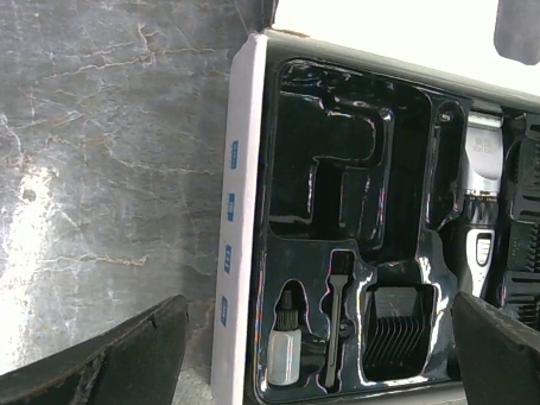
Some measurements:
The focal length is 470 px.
Does aligning the hand with the small bottle at (285,341) involve moving right?
Answer: no
Please estimate how far the small bottle at (285,341) lies ahead of the gripper tips along its pointing axis.
Answer: roughly 1.7 inches
